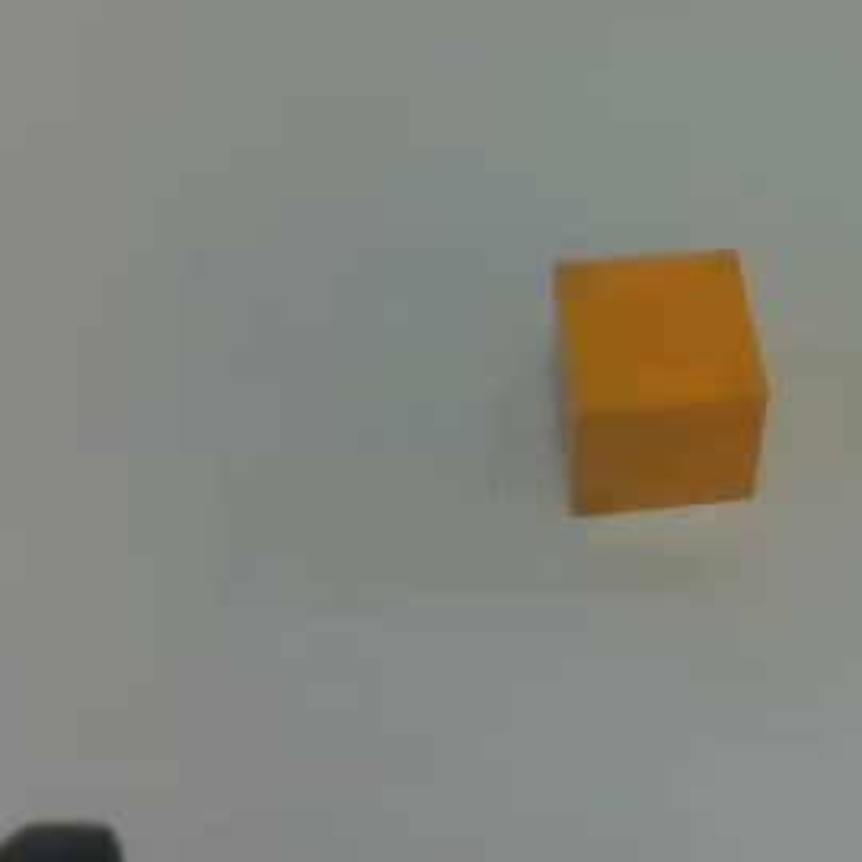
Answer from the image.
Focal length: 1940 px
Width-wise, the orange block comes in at 40 mm.
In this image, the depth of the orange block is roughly 395 mm.
